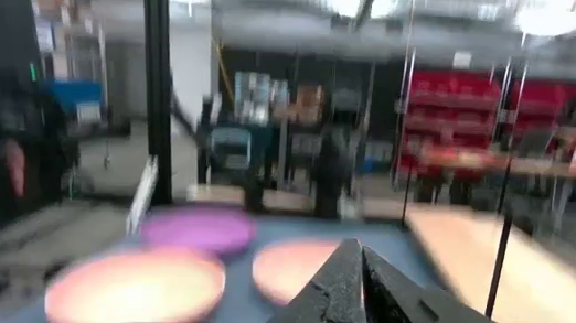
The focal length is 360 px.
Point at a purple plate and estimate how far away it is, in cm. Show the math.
Position in the image: (214, 230)
Opposite edges: (143, 225), (254, 234)
Apparent span = √((254 − 143)² + (234 − 225)²) = 111 px
Actual span ≈ 19.3 cm
Distance = focal length × actual span / apparent span = 360 × 19.3 / 111 = 62.6 cm
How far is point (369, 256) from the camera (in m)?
0.092
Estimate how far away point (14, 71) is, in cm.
64.9
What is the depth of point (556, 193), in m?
3.326
